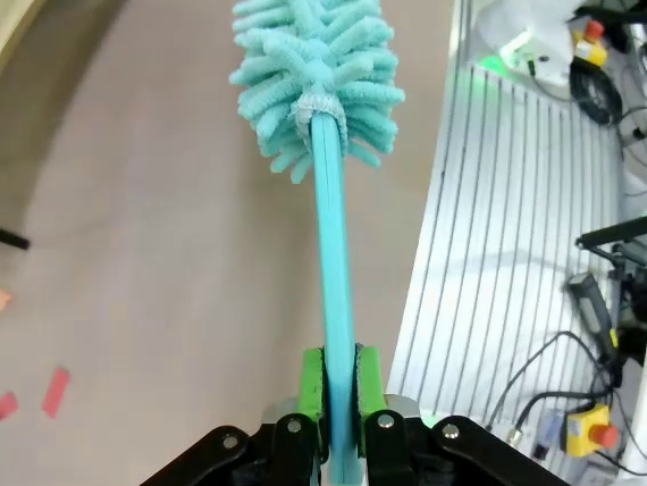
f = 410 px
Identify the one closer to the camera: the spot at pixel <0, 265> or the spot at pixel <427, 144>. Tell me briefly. Closer: the spot at pixel <0, 265>
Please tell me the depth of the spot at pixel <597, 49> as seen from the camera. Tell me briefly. 65.2 cm, roughly.
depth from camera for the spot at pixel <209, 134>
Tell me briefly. Looks like 40.6 cm.
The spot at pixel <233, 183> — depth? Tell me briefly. The spot at pixel <233, 183> sits about 40.2 cm away.
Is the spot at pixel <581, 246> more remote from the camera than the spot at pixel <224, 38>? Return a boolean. true
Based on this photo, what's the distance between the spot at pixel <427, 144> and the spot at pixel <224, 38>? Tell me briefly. approx 26.6 cm
